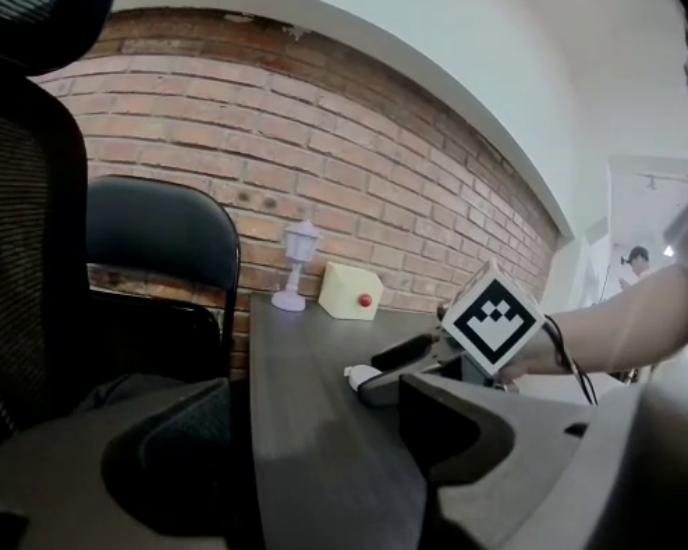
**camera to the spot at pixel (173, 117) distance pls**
Roughly 309 millimetres from the viewpoint.

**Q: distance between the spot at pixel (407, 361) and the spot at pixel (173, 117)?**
Around 653 millimetres, point to point.

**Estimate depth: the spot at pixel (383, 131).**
Estimated at 519 millimetres.

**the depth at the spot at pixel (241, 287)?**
I'd estimate 459 millimetres.

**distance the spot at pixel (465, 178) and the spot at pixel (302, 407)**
Around 842 millimetres, point to point.

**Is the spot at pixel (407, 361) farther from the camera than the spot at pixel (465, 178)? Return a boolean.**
False

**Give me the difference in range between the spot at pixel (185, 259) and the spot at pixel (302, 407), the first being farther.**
Depth difference is 175 millimetres.

